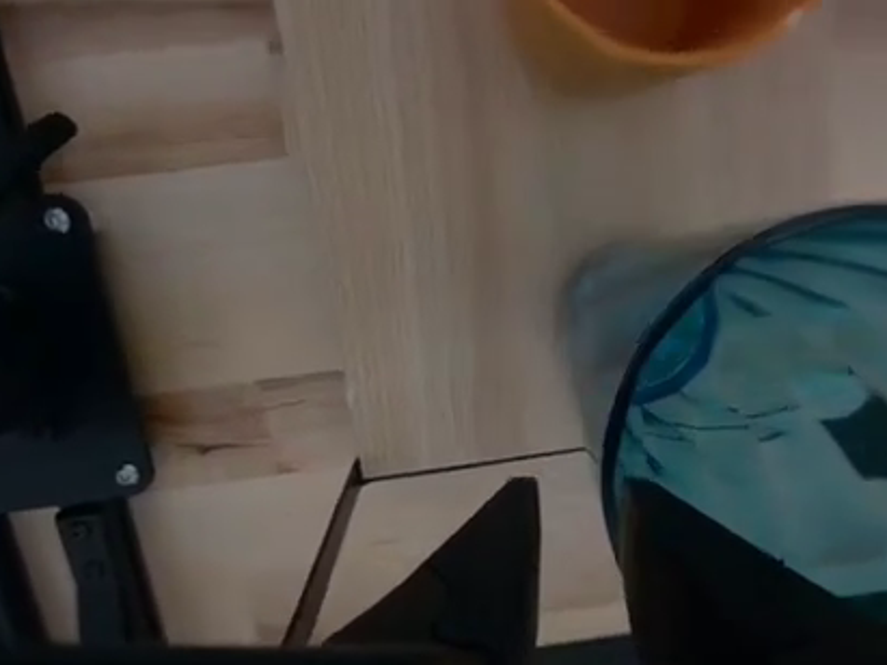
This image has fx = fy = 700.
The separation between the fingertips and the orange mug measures 111 mm.
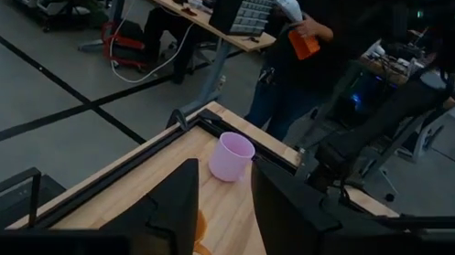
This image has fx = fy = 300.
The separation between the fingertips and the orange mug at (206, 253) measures 358 mm.
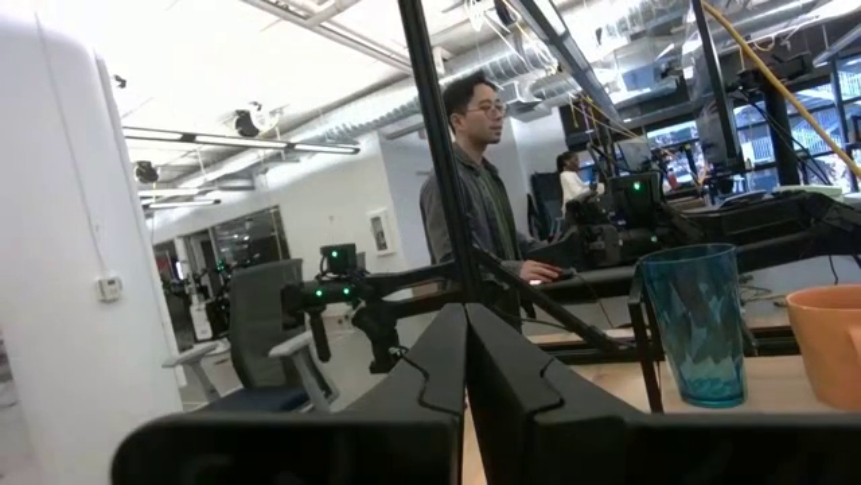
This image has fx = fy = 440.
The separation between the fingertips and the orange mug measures 436 mm.
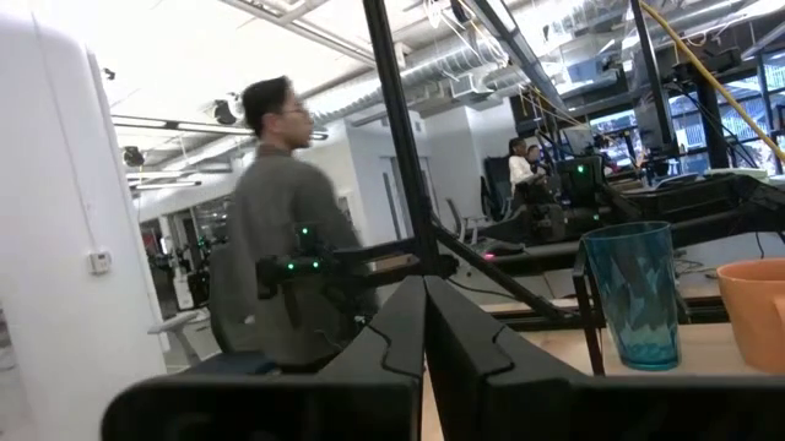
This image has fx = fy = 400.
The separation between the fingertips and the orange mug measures 439 mm.
